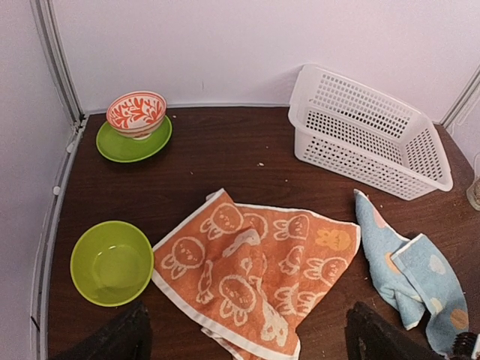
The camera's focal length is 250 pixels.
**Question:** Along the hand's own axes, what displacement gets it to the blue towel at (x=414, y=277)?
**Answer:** Right 275 mm, then down 189 mm, then forward 186 mm.

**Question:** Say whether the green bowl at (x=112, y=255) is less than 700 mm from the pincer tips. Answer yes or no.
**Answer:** Yes.

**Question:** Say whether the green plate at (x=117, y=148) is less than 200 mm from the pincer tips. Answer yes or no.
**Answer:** No.

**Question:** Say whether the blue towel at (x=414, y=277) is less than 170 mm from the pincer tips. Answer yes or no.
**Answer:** No.

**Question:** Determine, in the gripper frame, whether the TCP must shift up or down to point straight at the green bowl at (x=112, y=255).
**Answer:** Down.

